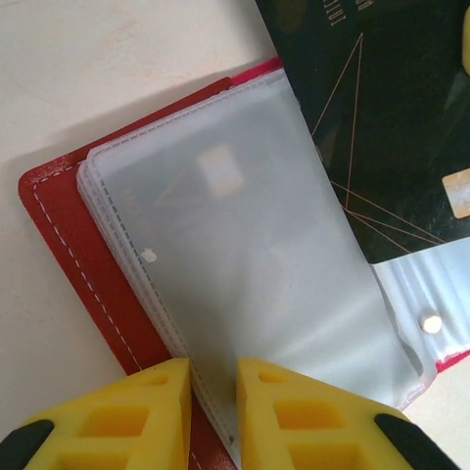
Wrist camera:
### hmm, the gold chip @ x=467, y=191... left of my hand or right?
I'm going with right.

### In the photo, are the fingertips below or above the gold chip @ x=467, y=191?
In the photo, the fingertips are below the gold chip @ x=467, y=191.

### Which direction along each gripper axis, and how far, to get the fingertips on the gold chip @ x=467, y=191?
It's 5.7 cm to the right, 4.3 cm up and 1.3 cm forward in the gripper's frame.

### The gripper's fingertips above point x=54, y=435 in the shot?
Yes.

